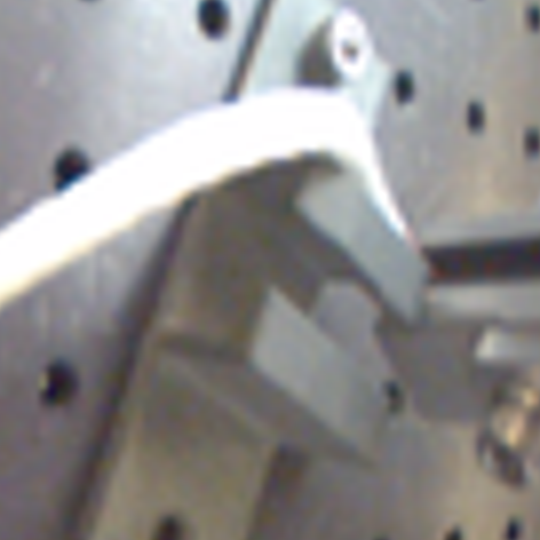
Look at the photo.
Depth estimate for pixel x=321, y=369, please. Reply in plain English.

Looking through the camera, pixel x=321, y=369 is about 12.1 cm away.

what is distance of pixel x=202, y=131 to the camera
Reply in plain English.

Looking through the camera, pixel x=202, y=131 is about 10.5 cm away.

Where in the image do you see any fixture, and how far from the camera (in cm)?

x=242, y=401, 13.0 cm

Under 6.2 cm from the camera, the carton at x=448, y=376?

I can't spot any carton.

